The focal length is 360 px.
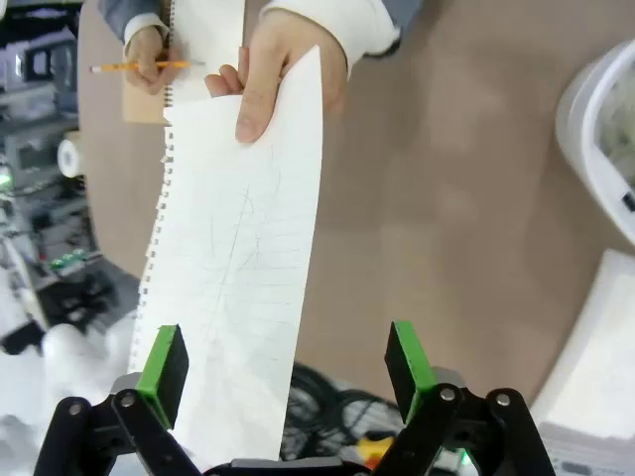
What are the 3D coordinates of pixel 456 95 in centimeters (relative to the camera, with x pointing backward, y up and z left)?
(-30.3, 14.2, -13.0)

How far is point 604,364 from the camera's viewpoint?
0.997ft

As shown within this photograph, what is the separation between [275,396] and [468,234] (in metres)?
0.277

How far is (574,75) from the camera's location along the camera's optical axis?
23.8cm

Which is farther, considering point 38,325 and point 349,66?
point 38,325

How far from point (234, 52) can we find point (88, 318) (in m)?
3.079

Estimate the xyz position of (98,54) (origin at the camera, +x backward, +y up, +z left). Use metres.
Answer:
(-0.534, 0.372, 0.424)

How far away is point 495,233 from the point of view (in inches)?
13.12

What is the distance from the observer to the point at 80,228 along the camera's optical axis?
264.0 centimetres

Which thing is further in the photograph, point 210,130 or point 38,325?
point 38,325

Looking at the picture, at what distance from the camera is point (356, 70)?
1.115ft

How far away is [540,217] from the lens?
304 mm

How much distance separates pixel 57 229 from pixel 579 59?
127.55 inches

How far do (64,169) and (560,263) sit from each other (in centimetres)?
220.5

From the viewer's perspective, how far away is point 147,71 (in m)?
0.401

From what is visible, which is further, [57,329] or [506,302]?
[57,329]

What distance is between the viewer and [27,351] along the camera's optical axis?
7.016 ft

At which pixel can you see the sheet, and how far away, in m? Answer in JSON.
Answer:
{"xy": [238, 268], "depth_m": 0.181}
